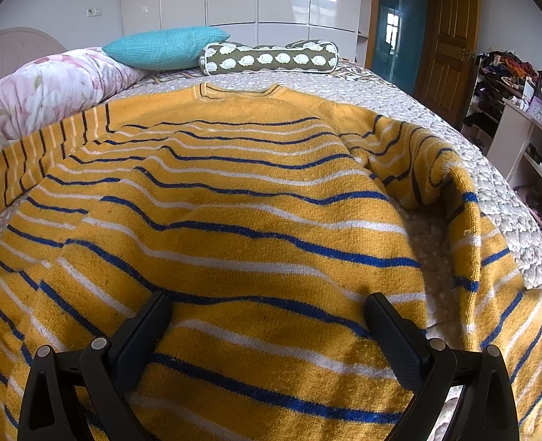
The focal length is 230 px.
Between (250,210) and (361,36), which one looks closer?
(250,210)

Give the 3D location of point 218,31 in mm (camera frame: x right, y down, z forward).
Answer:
(-161, -593, 536)

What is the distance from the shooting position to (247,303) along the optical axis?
0.336ft

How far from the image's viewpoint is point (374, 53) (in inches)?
83.67

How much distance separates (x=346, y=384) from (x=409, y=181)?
0.516 ft

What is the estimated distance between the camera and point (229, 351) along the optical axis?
0.085 metres

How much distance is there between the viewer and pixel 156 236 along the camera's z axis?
13.4 centimetres

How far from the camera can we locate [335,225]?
13.6 centimetres

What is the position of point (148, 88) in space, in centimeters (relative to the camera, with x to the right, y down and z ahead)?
(-35.5, -38.5, 52.9)

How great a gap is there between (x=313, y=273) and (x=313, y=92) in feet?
1.576

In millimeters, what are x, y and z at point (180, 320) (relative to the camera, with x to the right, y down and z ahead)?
(-44, 49, 100)

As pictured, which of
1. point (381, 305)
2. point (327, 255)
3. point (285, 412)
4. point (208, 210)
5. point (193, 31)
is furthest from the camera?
point (193, 31)

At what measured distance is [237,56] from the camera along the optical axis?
54.5 centimetres

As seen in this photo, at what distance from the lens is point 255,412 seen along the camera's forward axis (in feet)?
0.224

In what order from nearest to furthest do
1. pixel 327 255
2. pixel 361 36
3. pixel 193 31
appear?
pixel 327 255
pixel 193 31
pixel 361 36

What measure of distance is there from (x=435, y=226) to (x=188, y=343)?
0.184 metres

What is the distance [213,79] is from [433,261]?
0.638 meters

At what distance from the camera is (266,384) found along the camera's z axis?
0.076 metres

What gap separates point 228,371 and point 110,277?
0.263ft

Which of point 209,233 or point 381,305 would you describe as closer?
point 381,305

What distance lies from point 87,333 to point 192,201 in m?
0.110

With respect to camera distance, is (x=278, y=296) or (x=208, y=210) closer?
(x=278, y=296)

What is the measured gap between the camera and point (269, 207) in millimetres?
143
